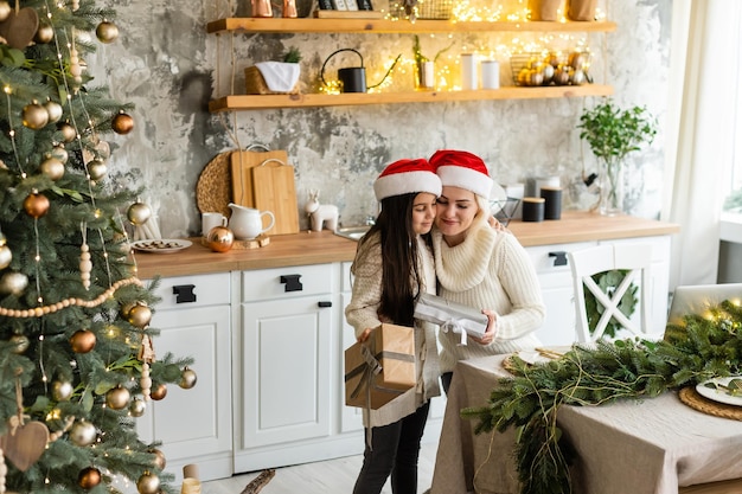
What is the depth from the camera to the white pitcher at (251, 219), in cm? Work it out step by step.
Opposite edges: (228, 221), (275, 221)
Physical size across the line of sight ≈ 19.3 cm
Size in the image = 275 - 228 = 47 px
Focal length ≈ 1020 px
Depth = focal length * physical size / size in the image = 1020 * 19.3 / 47 = 418.9 cm
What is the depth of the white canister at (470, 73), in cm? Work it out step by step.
Opposite edges: (469, 53), (469, 90)
Physical size across the line of sight ≈ 17.0 cm
Size in the image = 90 - 53 = 37 px
Depth = focal length * physical size / size in the image = 1020 * 17.0 / 37 = 468.6 cm
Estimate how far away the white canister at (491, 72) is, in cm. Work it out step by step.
Opposite edges: (489, 59), (489, 89)
Physical size across the line of sight ≈ 13.8 cm
Size in the image = 89 - 59 = 30 px
Depth = focal length * physical size / size in the image = 1020 * 13.8 / 30 = 469.2 cm
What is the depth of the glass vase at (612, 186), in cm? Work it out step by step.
Opposite edges: (611, 158), (610, 215)
Physical size across the line of sight ≈ 29.4 cm
Size in the image = sqrt((611 - 610)^2 + (215 - 158)^2) = 57 px
Depth = focal length * physical size / size in the image = 1020 * 29.4 / 57 = 526.1 cm
